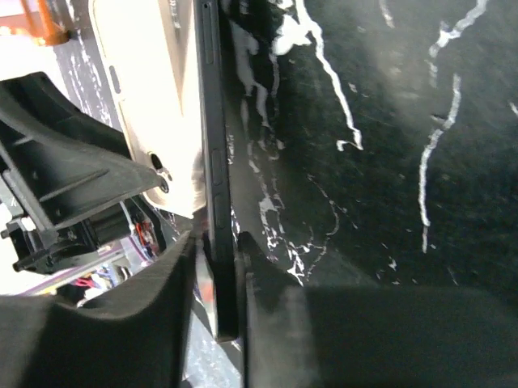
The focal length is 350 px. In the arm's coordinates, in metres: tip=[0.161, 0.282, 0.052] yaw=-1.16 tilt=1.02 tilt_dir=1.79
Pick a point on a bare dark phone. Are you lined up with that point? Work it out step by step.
Bare dark phone: pixel (219, 250)
Going straight down, the gripper lands at: (288, 205)
Error right in the image ≈ 0.016 m (as if seen from straight overhead; perspective puts the point's pixel left of the landing spot)
Error up in the image ≈ 0.013 m (as if seen from straight overhead; perspective puts the point's pixel below the landing spot)
Image right, in the arm's axes = (cos(yaw), sin(yaw)) = (cos(-1.16), sin(-1.16)) = (0.399, -0.917)
Image up, in the arm's axes = (-sin(yaw), cos(yaw)) = (0.917, 0.399)
Move = error right · image right + error up · image up = 0.016 · (0.399, -0.917) + 0.013 · (0.917, 0.399) = (0.018, -0.009) m
Goal = tip + move = (0.161, 0.282) + (0.018, -0.009) = (0.179, 0.273) m
Length of the move = √(0.018² + (-0.009)²) = 0.02012 m
Lined up (within 0.02 m)? 0.02012 ≥ 0.02, so no
